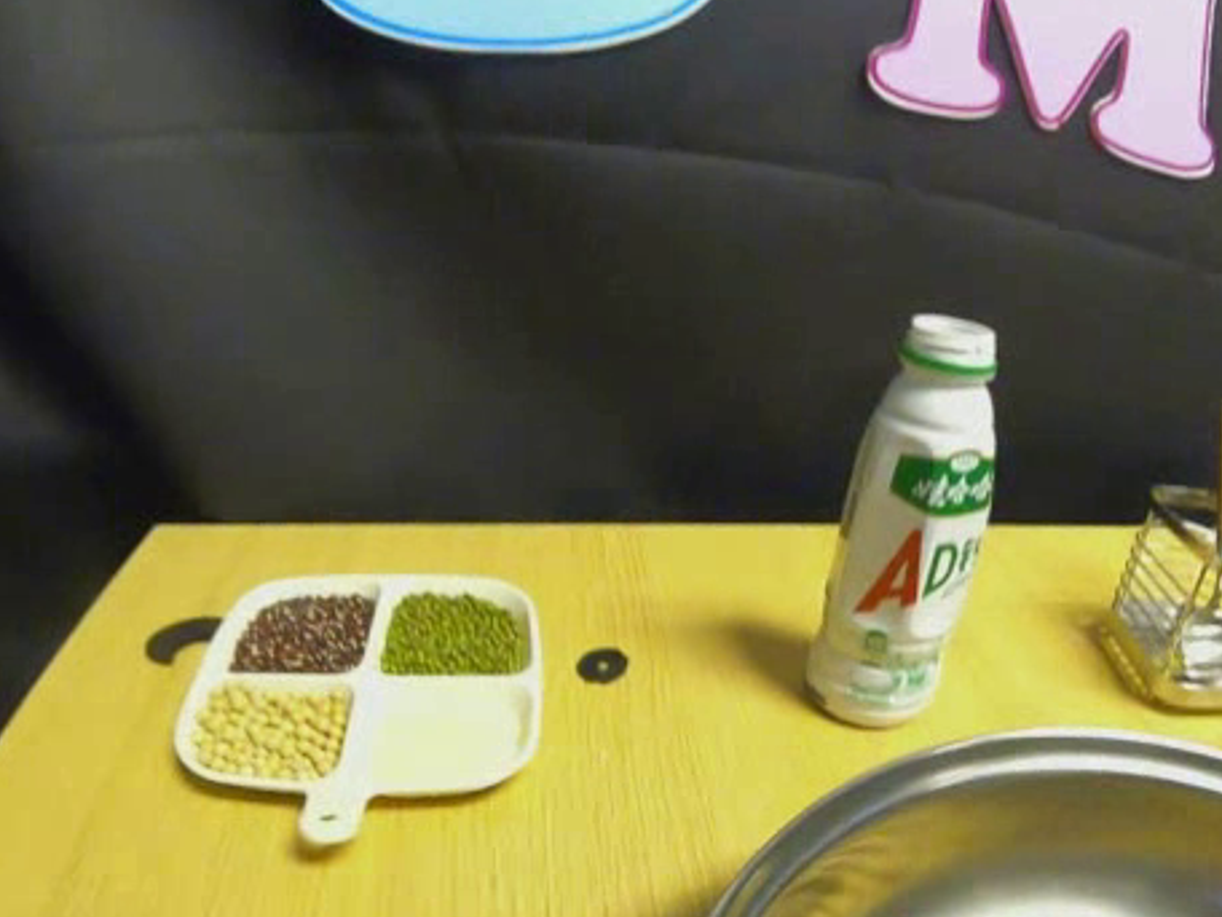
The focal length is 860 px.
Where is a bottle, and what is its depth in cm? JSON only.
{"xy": [917, 502], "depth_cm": 32.7}
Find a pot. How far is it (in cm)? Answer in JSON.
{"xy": [1132, 843], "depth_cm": 26.6}
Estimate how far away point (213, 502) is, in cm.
50.6
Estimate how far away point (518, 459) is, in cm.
56.2
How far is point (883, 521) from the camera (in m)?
0.338
